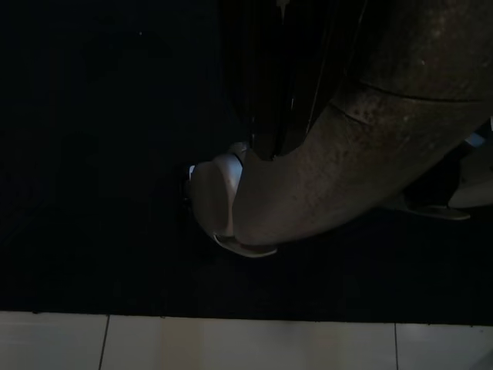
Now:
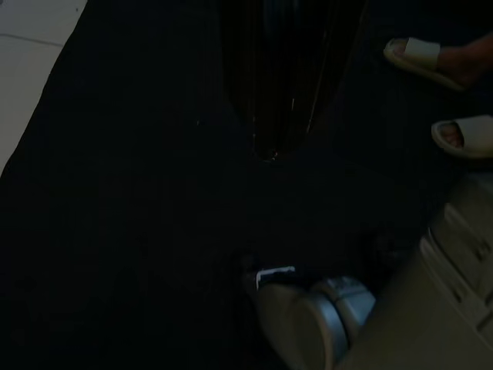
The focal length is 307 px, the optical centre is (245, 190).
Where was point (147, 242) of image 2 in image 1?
[86, 151]
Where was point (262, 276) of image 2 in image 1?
[194, 166]
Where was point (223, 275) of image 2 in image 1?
[167, 184]
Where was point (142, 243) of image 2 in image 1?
[80, 152]
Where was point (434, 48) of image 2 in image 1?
out of view
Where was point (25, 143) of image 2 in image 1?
out of view
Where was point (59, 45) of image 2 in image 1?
out of view
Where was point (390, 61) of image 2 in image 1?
out of view
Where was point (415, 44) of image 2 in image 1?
out of view
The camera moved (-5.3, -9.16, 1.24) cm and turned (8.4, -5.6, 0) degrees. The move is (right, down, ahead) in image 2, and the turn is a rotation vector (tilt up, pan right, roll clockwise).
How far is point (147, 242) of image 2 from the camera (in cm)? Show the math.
In image 1: (86, 151)
Lens distortion: small
Corrected for the turn = (86, 151) rotated by (-8.4, 5.6, 0) degrees = (123, 197)
Shift in y = 197 - 242 = -45 px
Pixels from centre = 197 - 190 = 7 px
Depth = (focal length * move down - pixels from centre * move ahead) / shift = (307 * (-9.16) - 7 * 1.24) / (-45) = (-2812.12 - 8.68) / (-45) = -2820.8 / (-45) = 62.7 cm
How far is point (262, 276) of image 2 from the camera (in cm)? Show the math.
In image 1: (194, 166)
Lens distortion: small
Corrected for the turn = (194, 166) rotated by (-8.4, 5.6, 0) degrees = (225, 211)
Shift in y = 211 - 276 = -65 px
Pixels from centre = 211 - 190 = 21 px
Depth = (focal length * move down - pixels from centre * move ahead) / shift = (307 * (-9.16) - 21 * 1.24) / (-65) = (-2812.12 - 26.04) / (-65) = -2838.16 / (-65) = 43.7 cm
